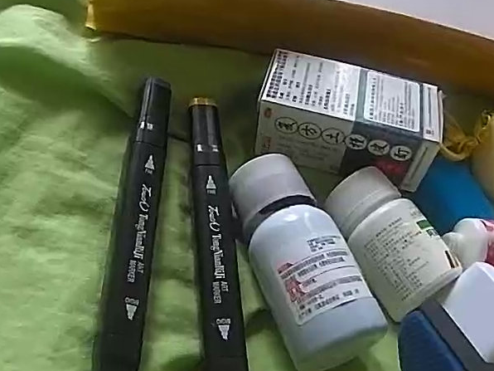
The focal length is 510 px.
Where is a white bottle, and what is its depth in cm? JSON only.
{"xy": [323, 305], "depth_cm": 15.2}
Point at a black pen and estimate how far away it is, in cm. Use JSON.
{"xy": [208, 178], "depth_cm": 19.2}
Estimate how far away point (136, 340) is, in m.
0.154
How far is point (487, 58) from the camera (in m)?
0.222
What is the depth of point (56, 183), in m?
0.192
